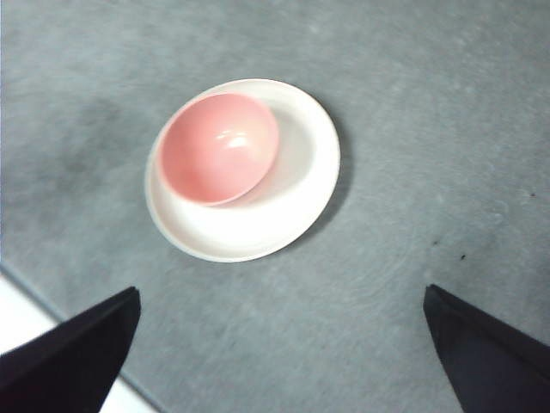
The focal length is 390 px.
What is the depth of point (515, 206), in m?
0.336
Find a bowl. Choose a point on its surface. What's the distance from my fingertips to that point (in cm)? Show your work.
Where the fingertips would meet: at (284, 298), depth ≈ 12.3 cm
Bowl: at (218, 142), depth ≈ 40.8 cm
Ahead = object depth - fingertip depth = 40.8 - 12.3 = 28.5 cm
Right of the fingertips ≈ -6.8 cm
Down from the fingertips ≈ -9.6 cm
Total distance = sqrt(ahead^2 + right^2 + down^2) = sqrt(28.5^2 + (-6.8)^2 + (-9.6)^2) = 30.8 cm
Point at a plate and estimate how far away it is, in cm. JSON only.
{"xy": [247, 228], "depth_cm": 37.8}
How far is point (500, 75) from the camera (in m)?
0.381
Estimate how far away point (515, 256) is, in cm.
32.3
